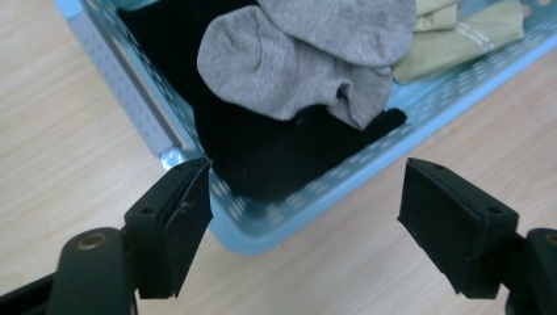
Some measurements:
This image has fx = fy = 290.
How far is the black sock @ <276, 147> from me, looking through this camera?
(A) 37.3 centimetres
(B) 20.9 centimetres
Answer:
(B) 20.9 centimetres
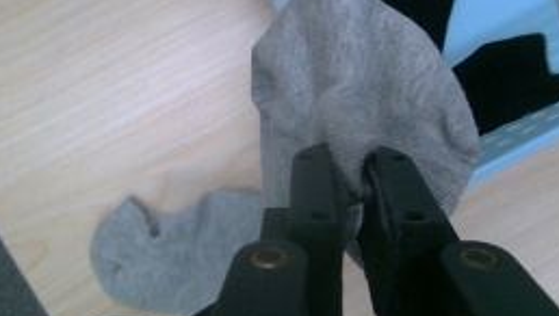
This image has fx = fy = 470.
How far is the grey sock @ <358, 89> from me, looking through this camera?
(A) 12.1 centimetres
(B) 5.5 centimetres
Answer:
(A) 12.1 centimetres
